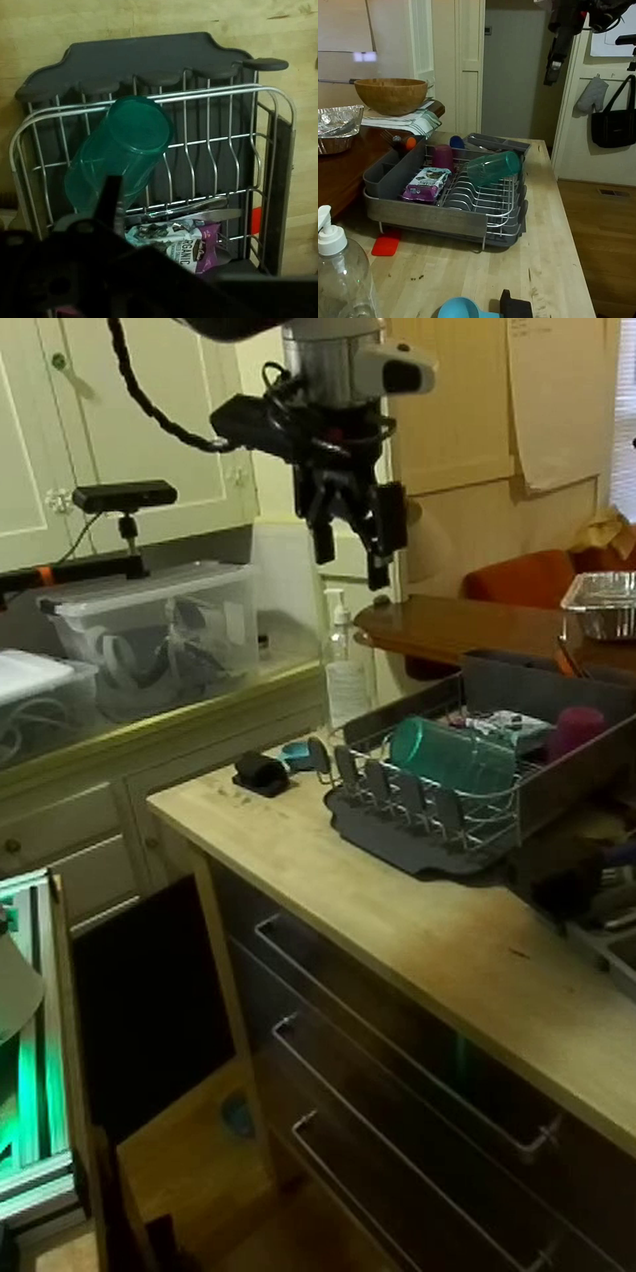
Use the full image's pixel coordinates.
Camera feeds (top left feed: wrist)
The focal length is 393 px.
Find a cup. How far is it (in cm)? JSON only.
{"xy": [123, 151], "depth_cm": 36.0}
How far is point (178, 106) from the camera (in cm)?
50.6
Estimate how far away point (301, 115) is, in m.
0.599
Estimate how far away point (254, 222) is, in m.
0.616
